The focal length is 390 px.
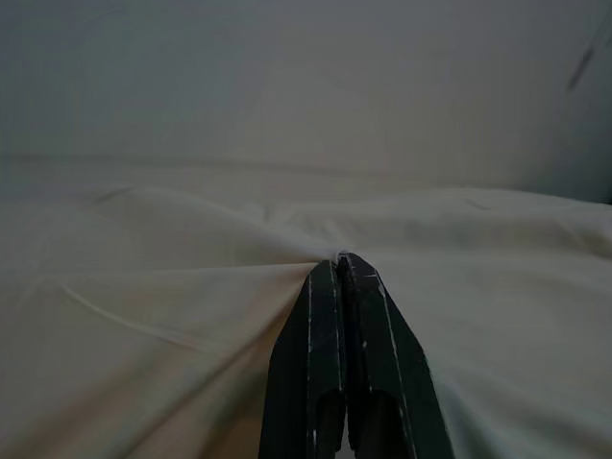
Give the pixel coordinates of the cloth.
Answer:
[192, 288]

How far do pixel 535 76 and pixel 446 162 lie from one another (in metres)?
0.289

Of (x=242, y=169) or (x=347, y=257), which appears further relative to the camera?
(x=242, y=169)

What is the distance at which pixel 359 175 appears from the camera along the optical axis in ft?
3.070

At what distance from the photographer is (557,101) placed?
3.323ft

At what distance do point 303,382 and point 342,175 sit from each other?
0.875 metres

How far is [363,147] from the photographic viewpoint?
0.903 meters

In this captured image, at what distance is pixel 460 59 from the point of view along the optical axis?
2.804 ft

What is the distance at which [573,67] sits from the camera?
96.6 centimetres

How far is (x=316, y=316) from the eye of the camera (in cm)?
7.8

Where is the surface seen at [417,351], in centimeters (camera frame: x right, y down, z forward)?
(2.0, 2.2, 6.9)

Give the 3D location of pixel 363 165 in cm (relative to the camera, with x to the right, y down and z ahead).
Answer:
(13.7, -15.1, 92.6)

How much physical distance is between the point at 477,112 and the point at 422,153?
0.540ft

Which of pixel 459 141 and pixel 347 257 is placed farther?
pixel 459 141

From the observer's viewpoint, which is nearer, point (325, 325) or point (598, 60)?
point (325, 325)

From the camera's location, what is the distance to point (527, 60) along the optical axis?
905 millimetres

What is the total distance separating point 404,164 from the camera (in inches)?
37.81
